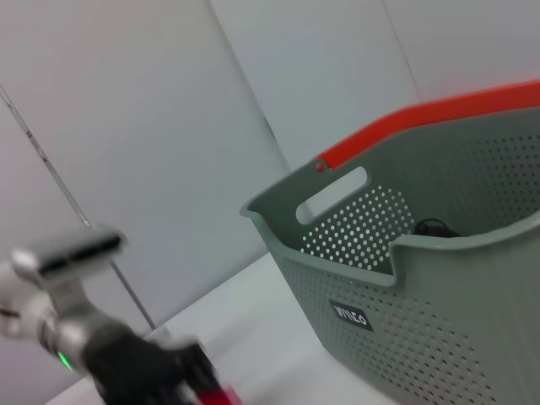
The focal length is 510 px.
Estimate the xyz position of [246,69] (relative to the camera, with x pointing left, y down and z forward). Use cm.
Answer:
(5.2, -24.7, 93.7)

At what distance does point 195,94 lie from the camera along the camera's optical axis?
0.92 m

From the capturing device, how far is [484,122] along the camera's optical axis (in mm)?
536

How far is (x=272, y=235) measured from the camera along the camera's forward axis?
1.656 feet

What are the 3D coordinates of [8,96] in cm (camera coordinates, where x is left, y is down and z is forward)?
(41.6, -16.9, 80.4)

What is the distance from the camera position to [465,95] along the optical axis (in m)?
0.55

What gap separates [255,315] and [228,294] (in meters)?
0.14

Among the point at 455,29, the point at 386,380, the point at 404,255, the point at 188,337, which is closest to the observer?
the point at 404,255

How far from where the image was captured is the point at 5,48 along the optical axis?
79.4 cm

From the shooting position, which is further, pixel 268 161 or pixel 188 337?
pixel 268 161

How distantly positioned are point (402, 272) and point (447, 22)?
1.110 ft

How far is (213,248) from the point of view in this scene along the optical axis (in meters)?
0.96

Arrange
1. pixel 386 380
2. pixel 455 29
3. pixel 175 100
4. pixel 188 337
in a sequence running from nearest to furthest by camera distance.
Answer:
pixel 386 380
pixel 455 29
pixel 188 337
pixel 175 100

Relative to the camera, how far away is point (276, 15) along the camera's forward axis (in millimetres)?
786

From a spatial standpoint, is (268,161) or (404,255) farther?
(268,161)

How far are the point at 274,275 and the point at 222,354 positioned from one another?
7.75 inches

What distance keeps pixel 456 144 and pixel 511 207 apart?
90 millimetres

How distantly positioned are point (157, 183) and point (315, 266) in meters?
0.55

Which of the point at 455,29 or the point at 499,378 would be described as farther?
the point at 455,29

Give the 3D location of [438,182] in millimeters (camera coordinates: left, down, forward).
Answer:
(-200, -27, 629)

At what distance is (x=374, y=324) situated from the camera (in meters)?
0.41

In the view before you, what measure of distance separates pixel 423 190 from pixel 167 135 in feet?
1.55

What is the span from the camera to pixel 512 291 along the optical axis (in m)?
0.28
